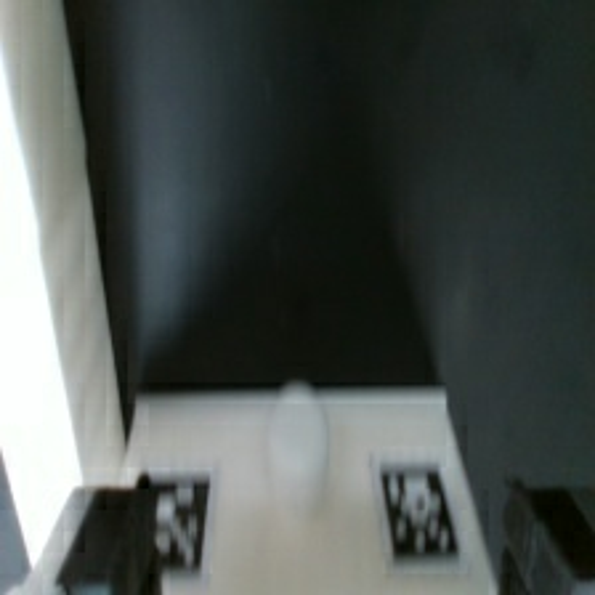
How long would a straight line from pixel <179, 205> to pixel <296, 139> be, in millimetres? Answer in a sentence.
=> The Euclidean distance from pixel <179, 205> to pixel <296, 139> measures 39 millimetres.
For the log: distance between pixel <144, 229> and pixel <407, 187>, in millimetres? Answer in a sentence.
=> As the crow flies, pixel <144, 229> to pixel <407, 187> is 84 millimetres.
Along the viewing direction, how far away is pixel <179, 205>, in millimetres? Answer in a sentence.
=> From the viewpoint of this photo, pixel <179, 205> is 132 millimetres away.
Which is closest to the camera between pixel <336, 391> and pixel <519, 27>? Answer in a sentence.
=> Depth-wise, of pixel <336, 391> and pixel <519, 27>, the nearer is pixel <519, 27>.
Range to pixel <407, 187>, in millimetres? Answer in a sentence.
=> Relative to the camera, pixel <407, 187> sits at a depth of 134 millimetres.
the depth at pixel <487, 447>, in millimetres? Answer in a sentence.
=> The camera is separated from pixel <487, 447> by 170 millimetres.
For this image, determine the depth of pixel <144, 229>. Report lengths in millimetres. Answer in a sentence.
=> Pixel <144, 229> lies at roughly 134 millimetres from the camera.
